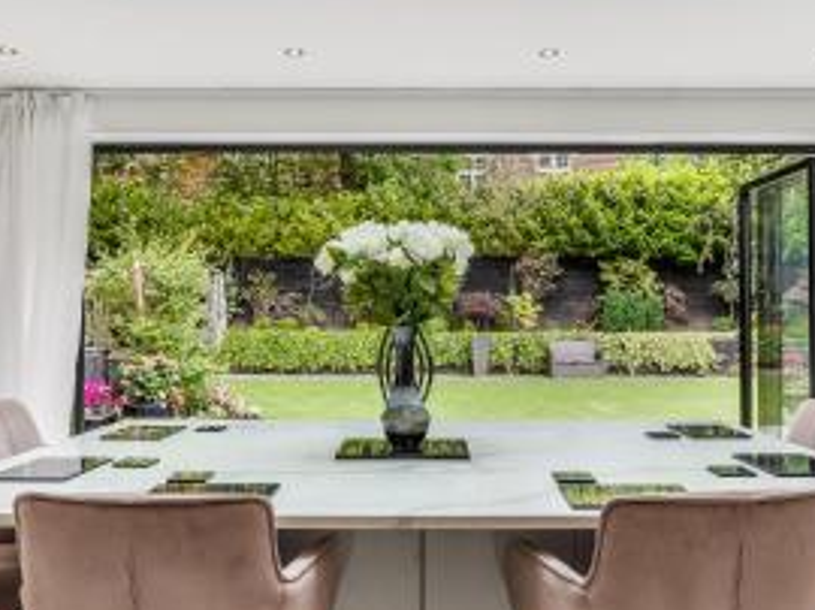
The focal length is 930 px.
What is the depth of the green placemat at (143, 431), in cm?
306.2
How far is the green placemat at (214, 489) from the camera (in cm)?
211.6
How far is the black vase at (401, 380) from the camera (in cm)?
272.9
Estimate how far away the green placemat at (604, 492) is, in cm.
209.7
